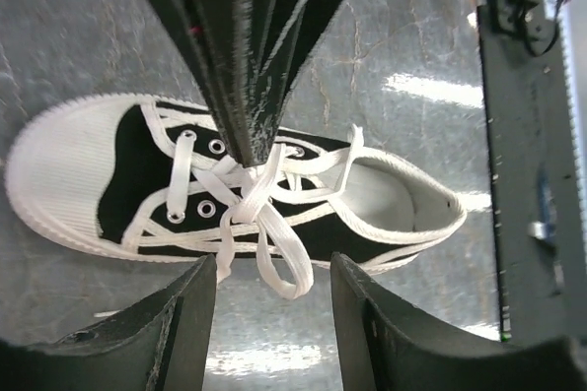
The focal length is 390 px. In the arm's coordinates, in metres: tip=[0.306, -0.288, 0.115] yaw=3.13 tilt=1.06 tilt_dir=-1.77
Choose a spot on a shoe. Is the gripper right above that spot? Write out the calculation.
Shoe: pixel (123, 175)
Spot straight below the gripper: (256, 265)
Offset right in the image ≈ -0.060 m
Offset up in the image ≈ 0.046 m
Image right, in the arm's axes = (cos(yaw), sin(yaw)) = (cos(3.13), sin(3.13)) = (-1.000, 0.012)
Image up, in the arm's axes = (-sin(yaw), cos(yaw)) = (-0.012, -1.000)
Move = offset right × image right + offset up × image up = -0.060 × (-1.000, 0.012) + 0.046 × (-0.012, -1.000) = (0.059, -0.047) m
Target = tip + move = (0.306, -0.288) + (0.059, -0.047) = (0.365, -0.335) m
Length of the move = √(0.059² + (-0.047)²) = 0.075 m
Lined up (within 0.02 m)? 0.075 ≥ 0.02, so no
